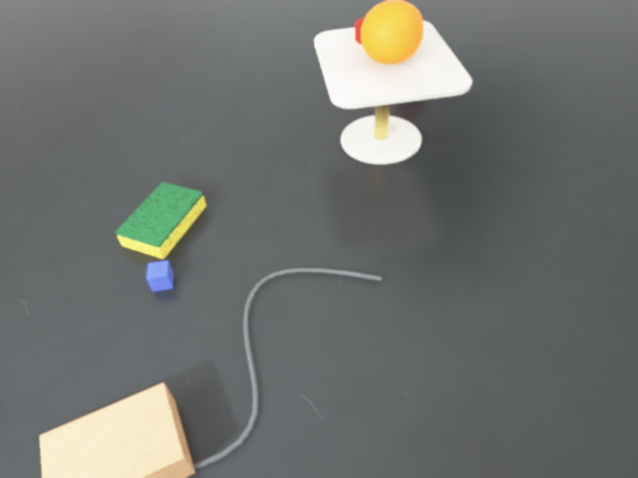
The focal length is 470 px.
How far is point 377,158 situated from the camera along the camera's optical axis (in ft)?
2.393

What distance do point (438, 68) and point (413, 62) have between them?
0.036 meters

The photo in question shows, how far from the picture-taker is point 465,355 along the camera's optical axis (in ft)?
1.665

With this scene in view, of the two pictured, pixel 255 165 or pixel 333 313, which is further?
pixel 255 165

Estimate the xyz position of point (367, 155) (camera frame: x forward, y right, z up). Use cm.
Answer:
(73.6, 7.3, 12.8)

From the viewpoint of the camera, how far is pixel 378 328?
533 mm

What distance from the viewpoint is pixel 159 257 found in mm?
615

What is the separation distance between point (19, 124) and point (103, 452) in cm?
72.7

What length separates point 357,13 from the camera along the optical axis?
3.699ft

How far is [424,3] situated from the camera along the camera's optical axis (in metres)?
1.143

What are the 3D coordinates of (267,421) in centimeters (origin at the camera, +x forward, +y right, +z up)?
(46.3, -5.1, -18.0)

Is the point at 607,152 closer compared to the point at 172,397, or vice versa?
the point at 172,397

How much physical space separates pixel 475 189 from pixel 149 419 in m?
0.513

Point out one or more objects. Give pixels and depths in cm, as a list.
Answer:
- box [121, 441]: 41.1 cm
- sponge [161, 219]: 62.8 cm
- block [159, 276]: 56.3 cm

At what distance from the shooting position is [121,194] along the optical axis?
0.711m

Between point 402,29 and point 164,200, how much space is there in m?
0.387

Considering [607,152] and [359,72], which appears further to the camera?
[607,152]

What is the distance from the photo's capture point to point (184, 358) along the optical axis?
51.4cm
